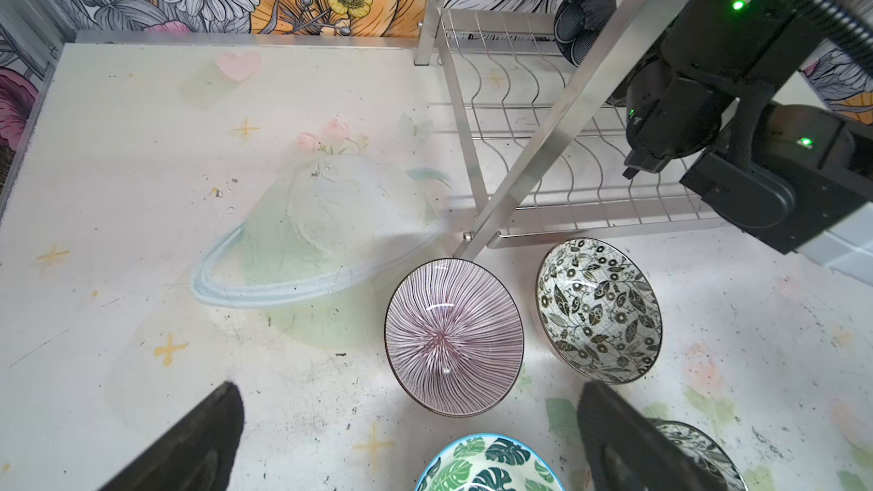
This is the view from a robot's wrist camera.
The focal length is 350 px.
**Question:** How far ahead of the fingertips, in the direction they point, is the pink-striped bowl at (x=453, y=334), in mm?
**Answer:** about 175 mm

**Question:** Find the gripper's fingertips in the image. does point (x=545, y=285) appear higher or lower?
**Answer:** higher

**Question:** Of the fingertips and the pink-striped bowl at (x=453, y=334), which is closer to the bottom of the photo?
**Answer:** the fingertips

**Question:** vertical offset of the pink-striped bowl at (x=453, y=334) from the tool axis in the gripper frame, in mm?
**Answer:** down: 155 mm

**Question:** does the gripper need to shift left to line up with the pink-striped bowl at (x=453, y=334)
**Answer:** no

